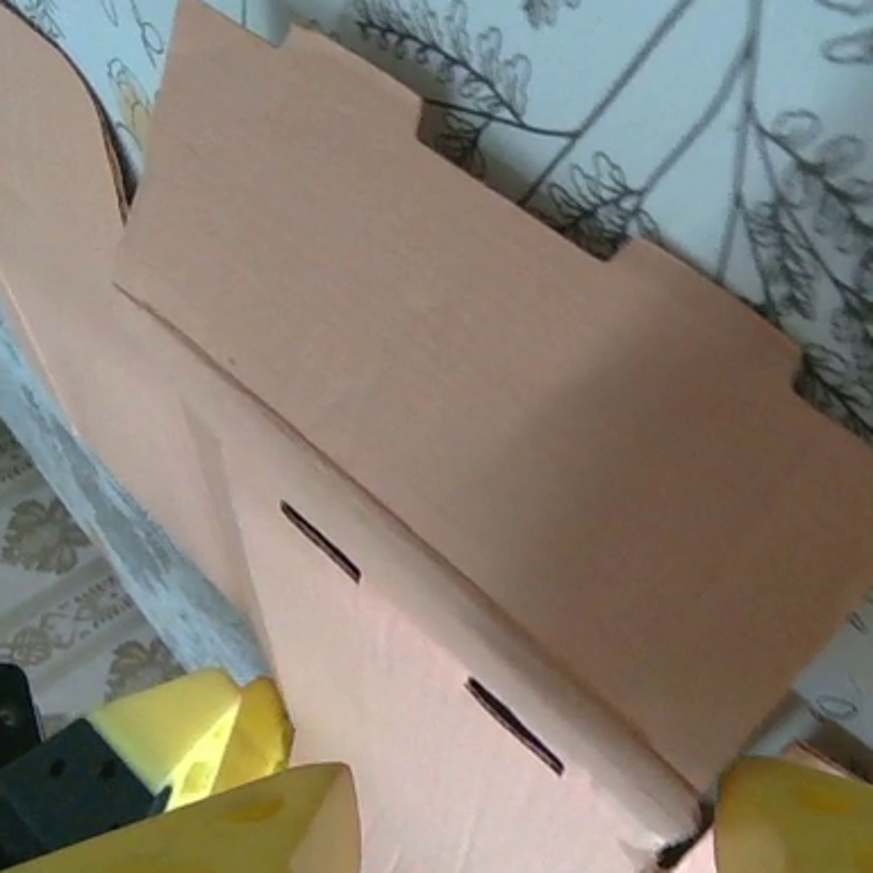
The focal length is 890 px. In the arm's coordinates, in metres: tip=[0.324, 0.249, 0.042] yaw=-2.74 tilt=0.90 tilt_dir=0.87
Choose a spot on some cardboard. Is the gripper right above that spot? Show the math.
Cardboard: pixel (537, 528)
Going straight down, the gripper lands at: (626, 724)
Offset right in the image ≈ -0.017 m
Offset up in the image ≈ 0.017 m
Image right, in the arm's axes = (cos(yaw), sin(yaw)) = (cos(-2.74), sin(-2.74)) = (-0.920, -0.391)
Image up, in the arm's axes = (-sin(yaw), cos(yaw)) = (0.391, -0.920)
Move = offset right · image right + offset up · image up = -0.017 · (-0.920, -0.391) + 0.017 · (0.391, -0.920) = (0.022, -0.009) m
Goal = tip + move = (0.324, 0.249) + (0.022, -0.009) = (0.346, 0.240) m
Length of the move = √(0.022² + (-0.009)²) = 0.024 m
Lined up (within 0.02 m)? 0.024 ≥ 0.02, so no
